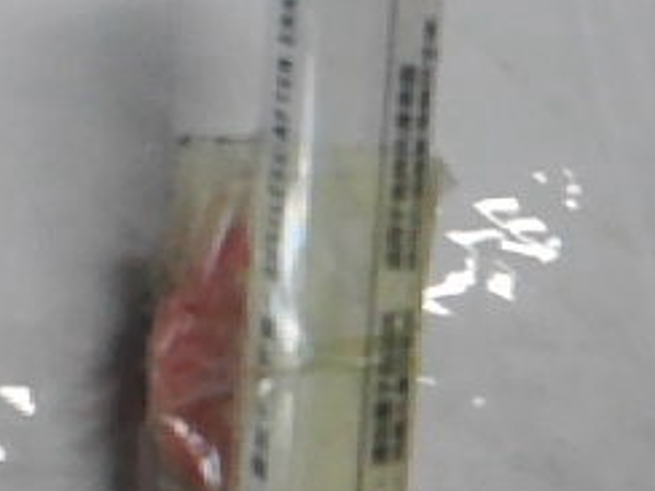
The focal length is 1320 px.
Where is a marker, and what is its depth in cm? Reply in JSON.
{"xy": [342, 221], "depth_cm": 10.3}
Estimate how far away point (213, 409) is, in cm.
11.6
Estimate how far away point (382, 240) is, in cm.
10.4
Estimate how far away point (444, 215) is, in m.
0.149
